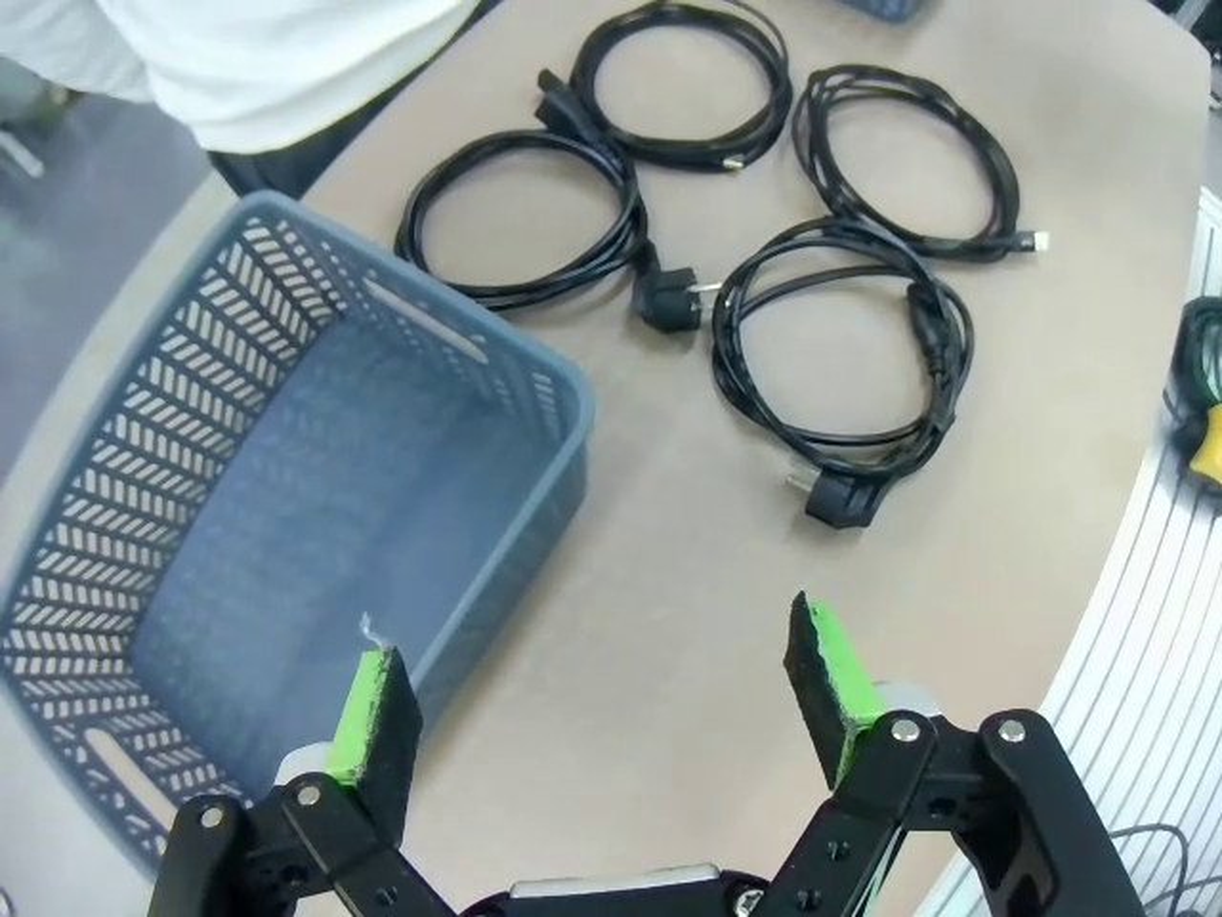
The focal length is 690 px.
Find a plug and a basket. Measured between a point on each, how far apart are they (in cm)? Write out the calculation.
Plug: pixel (846, 501), depth: about 34.5 cm
Basket: pixel (329, 447), depth: about 39.6 cm
Difference in the image plane: about 29.4 cm
Depth difference = 39.6 - 34.5 = 5.1 cm
Distance = sqrt(difference in the image plane^2 + depth difference^2) = sqrt(29.4^2 + 5.1^2) = 29.8 cm
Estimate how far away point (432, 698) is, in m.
0.292
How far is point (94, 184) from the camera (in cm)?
153.9
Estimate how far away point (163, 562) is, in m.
0.374
